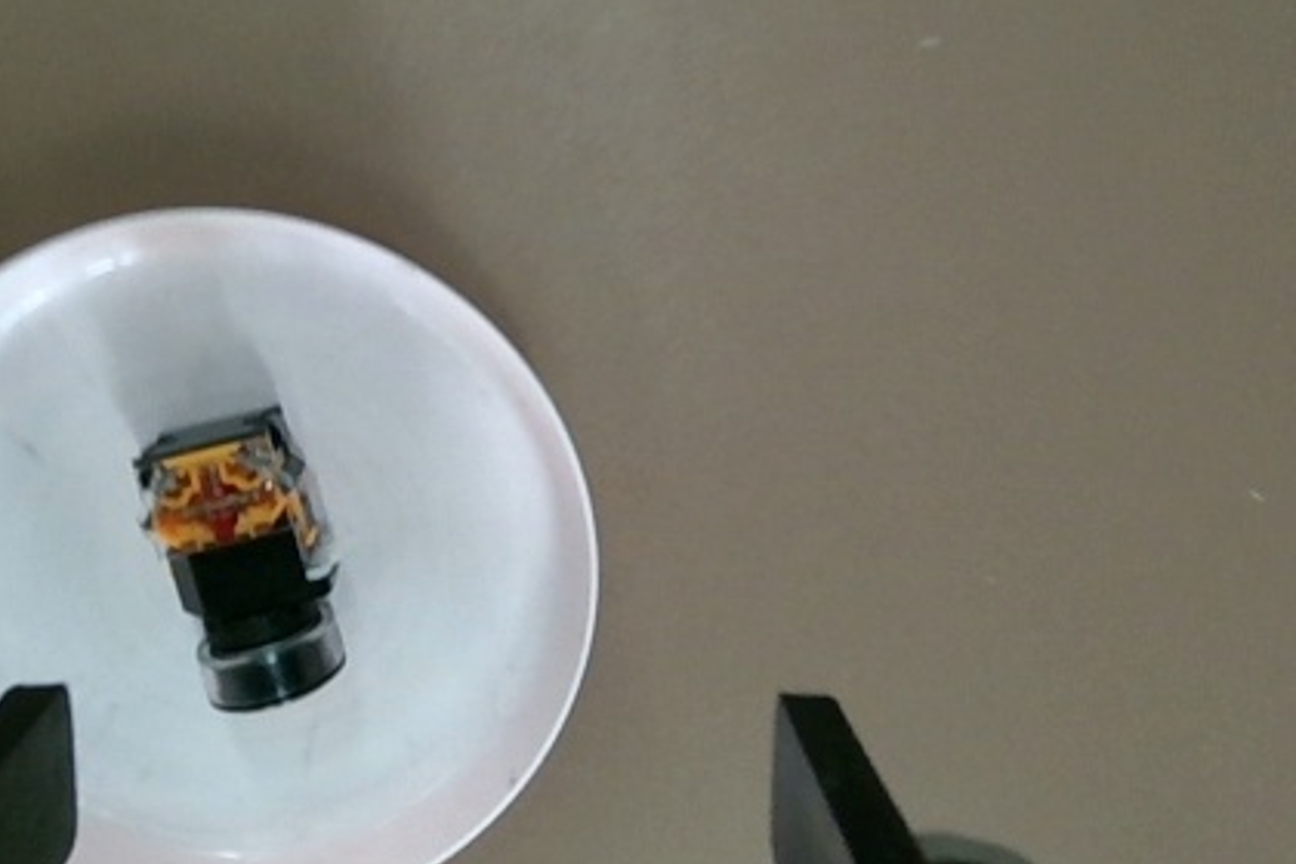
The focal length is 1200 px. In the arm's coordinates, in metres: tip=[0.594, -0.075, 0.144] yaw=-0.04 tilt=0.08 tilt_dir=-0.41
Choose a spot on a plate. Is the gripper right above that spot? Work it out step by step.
Plate: at (433, 439)
Where the gripper would land: (422, 445)
Error right in the image ≈ 0.003 m
Error up in the image ≈ 0.001 m
Image right, in the arm's axes = (cos(yaw), sin(yaw)) = (cos(-0.04), sin(-0.04)) = (0.999, -0.040)
Image up, in the arm's axes = (-sin(yaw), cos(yaw)) = (0.040, 0.999)
Move = error right · image right + error up · image up = 0.003 · (0.999, -0.040) + 0.001 · (0.040, 0.999) = (0.003, 0.001) m
Goal = tip + move = (0.594, -0.075) + (0.003, 0.001) = (0.597, -0.074) m
Distance to move = √(0.003² + 0.001²) = 0.003 m
Lined up (within 0.02 m)? 0.003 < 0.02, so yes
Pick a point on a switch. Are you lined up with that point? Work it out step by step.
Switch: at (239, 550)
Where the gripper would land: (422, 445)
Error right in the image ≈ -0.043 m
Error up in the image ≈ -0.017 m
Image right, in the arm's axes = (cos(yaw), sin(yaw)) = (cos(-0.04), sin(-0.04)) = (0.999, -0.040)
Image up, in the arm's axes = (-sin(yaw), cos(yaw)) = (0.040, 0.999)
Move = error right · image right + error up · image up = -0.043 · (0.999, -0.040) + (-0.017) · (0.040, 0.999) = (-0.044, -0.015) m
Goal = tip + move = (0.594, -0.075) + (-0.044, -0.015) = (0.550, -0.090) m
Distance to move = √((-0.044)² + (-0.015)²) = 0.046 m
Lined up (within 0.02 m)? 0.046 ≥ 0.02, so no
